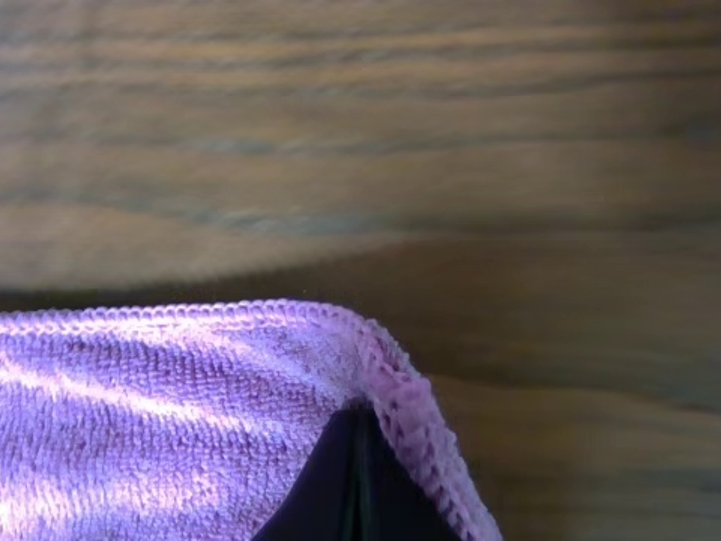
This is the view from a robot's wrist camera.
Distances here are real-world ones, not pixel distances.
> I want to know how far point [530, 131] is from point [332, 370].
Straight line: 61 mm.
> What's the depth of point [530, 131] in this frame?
That's 96 mm.
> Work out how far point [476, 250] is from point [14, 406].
approx 107 mm
